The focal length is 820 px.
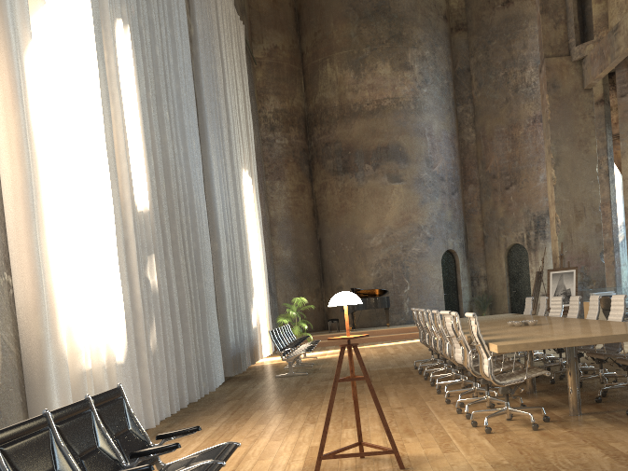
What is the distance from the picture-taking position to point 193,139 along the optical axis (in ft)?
43.5

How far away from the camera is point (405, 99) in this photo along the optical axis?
1041 inches

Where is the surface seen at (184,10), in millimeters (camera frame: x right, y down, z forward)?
(-2001, -3461, 13776)

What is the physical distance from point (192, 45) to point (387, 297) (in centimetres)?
1152

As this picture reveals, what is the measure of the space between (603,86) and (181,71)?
11947 millimetres

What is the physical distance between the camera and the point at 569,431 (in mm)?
6366

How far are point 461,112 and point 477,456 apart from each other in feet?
77.1

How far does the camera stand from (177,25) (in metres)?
13.0

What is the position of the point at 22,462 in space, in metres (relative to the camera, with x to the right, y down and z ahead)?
(-1.20, 0.93, 3.36)

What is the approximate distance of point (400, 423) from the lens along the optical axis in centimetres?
765

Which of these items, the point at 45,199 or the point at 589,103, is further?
the point at 589,103

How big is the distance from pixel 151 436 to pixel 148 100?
4.12 m

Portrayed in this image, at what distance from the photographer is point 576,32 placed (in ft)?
64.2

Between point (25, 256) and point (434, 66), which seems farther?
point (434, 66)

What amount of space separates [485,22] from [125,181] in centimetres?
2114

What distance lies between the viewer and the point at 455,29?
2846cm

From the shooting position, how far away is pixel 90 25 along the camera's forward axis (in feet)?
27.1

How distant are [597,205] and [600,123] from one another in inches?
94.4

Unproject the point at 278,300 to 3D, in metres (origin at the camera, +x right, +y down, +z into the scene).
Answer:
(-1.13, 2.08, 26.30)

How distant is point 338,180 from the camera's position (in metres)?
26.9

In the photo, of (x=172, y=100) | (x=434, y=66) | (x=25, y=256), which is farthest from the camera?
(x=434, y=66)

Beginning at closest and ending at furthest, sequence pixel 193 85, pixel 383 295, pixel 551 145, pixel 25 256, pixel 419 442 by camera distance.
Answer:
pixel 25 256 → pixel 419 442 → pixel 193 85 → pixel 551 145 → pixel 383 295

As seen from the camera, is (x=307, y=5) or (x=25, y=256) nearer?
(x=25, y=256)
